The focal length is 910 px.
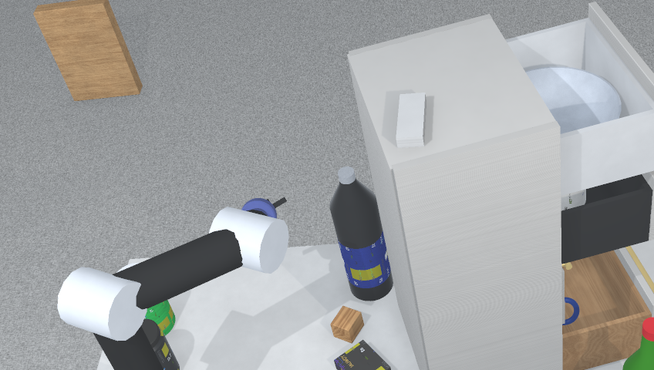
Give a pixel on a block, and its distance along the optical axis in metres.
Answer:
(411, 120), 1.217 metres

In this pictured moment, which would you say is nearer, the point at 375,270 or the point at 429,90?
the point at 429,90

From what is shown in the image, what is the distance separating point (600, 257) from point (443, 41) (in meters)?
0.590

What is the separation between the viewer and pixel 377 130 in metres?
1.243

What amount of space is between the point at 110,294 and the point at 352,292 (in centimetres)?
62.5

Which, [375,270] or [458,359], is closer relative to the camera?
[458,359]

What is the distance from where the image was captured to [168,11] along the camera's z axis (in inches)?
163.66

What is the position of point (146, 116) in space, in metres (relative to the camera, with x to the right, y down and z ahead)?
(-0.713, -0.272, 3.605)

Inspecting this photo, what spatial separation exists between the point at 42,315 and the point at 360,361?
5.200ft

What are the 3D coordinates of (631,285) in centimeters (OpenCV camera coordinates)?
(52.4, 17.3, 157.5)

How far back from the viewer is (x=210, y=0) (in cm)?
415.8

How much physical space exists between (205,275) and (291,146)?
1.919 metres

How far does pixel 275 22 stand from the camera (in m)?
3.924

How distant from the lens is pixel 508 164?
1.209 metres

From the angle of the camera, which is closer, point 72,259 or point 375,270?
point 375,270

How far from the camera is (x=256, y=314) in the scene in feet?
6.039

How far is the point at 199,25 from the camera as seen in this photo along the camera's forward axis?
4.018 meters

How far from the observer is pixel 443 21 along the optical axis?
3.701 meters
